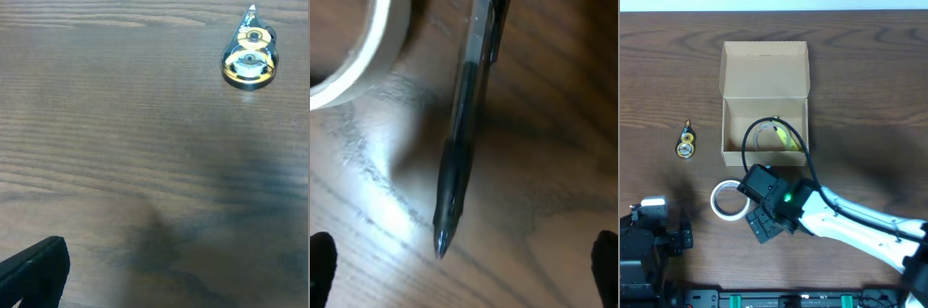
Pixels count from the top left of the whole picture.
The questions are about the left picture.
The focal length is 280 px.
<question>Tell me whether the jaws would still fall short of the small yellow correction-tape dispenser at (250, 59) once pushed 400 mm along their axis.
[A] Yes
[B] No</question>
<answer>B</answer>
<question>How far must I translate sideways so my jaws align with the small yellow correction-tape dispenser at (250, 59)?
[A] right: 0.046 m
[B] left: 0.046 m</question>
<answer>A</answer>
